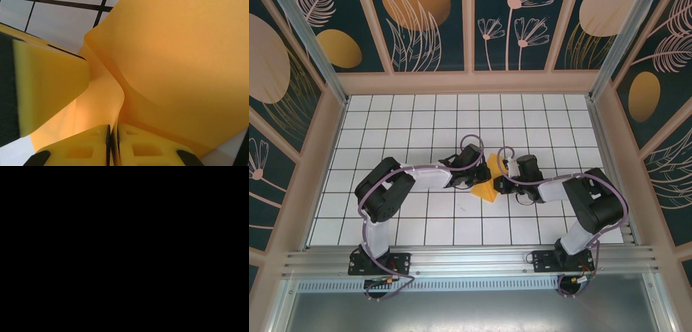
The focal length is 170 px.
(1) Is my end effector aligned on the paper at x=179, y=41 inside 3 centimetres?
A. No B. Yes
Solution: A. No
